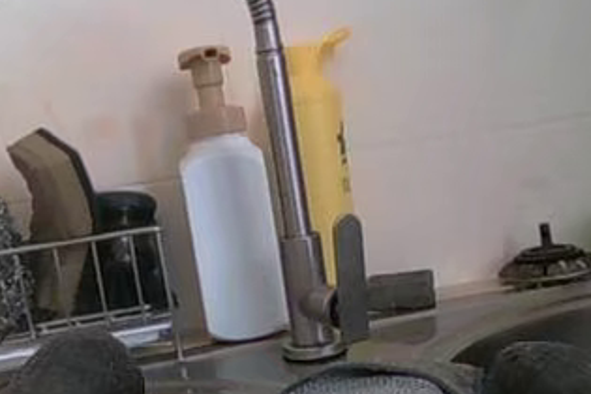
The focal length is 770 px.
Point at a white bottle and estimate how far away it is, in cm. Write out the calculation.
Position in the image: (222, 169)
Edges: (201, 48), (252, 338)
Apparent size = sqrt((252 - 201)**2 + (338 - 48)**2) = 294 px
Real size ~ 18.9 cm
Depth = focal length * real size / apparent size = 770 * 18.9 / 294 = 49.5 cm
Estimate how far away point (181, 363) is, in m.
0.479
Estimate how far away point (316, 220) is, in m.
0.504
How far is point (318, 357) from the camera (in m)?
0.444
